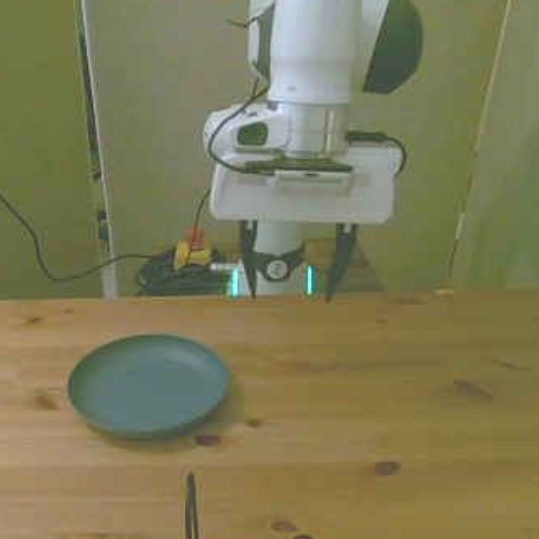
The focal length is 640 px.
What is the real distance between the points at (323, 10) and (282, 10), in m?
0.042
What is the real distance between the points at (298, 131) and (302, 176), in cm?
5.7
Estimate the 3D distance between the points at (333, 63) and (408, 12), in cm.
13.9
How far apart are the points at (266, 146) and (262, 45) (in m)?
0.112
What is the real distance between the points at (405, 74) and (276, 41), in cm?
17.0
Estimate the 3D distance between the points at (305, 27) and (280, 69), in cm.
4.6
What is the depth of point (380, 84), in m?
0.708
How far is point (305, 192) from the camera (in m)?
0.693
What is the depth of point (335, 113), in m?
0.636
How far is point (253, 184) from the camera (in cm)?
69.6
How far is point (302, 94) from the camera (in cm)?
62.9
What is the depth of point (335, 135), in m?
0.646
